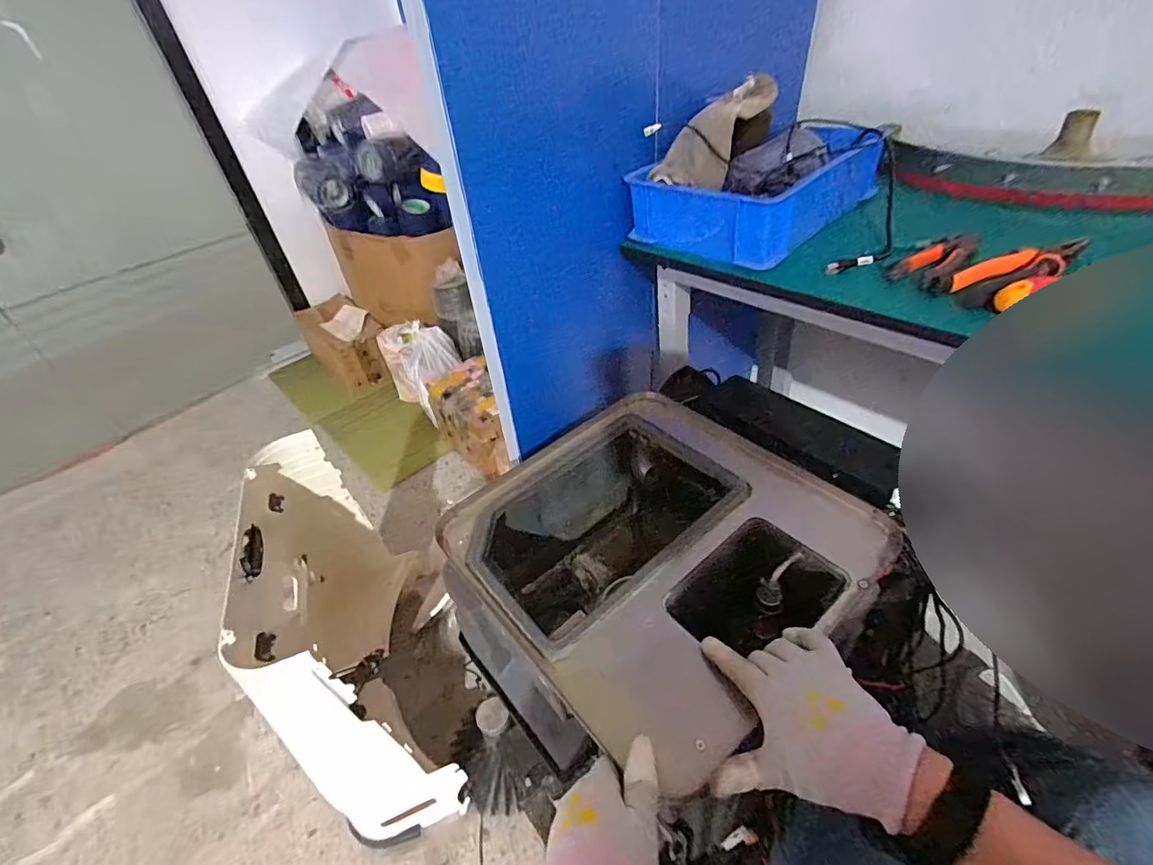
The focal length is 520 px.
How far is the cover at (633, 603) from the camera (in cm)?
55.4
